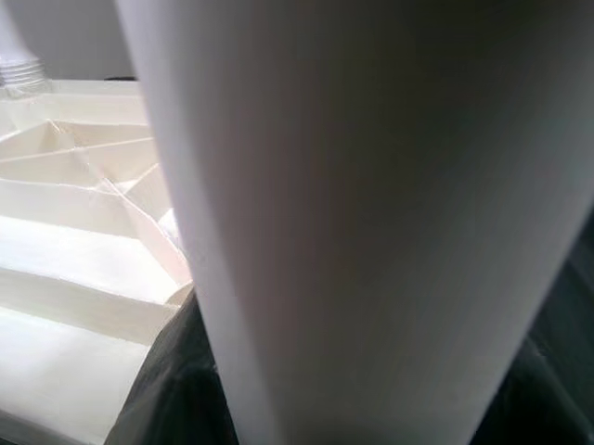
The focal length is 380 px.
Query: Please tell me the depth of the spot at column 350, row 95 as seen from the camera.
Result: 1.7 in from the camera.
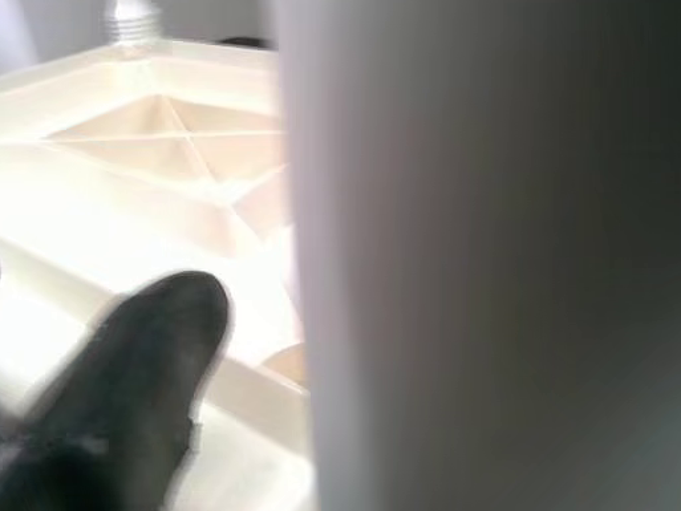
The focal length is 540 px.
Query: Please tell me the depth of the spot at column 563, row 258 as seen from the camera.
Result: 2.6 in from the camera.
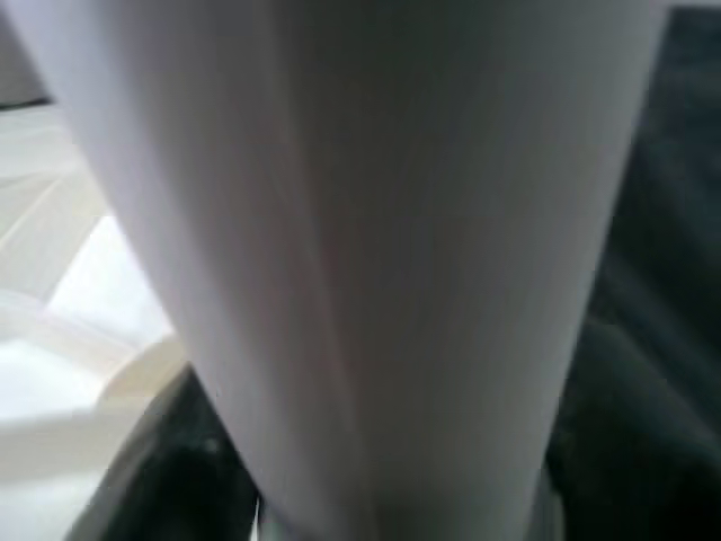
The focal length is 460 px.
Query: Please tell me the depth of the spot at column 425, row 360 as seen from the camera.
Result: 2.1 in from the camera.
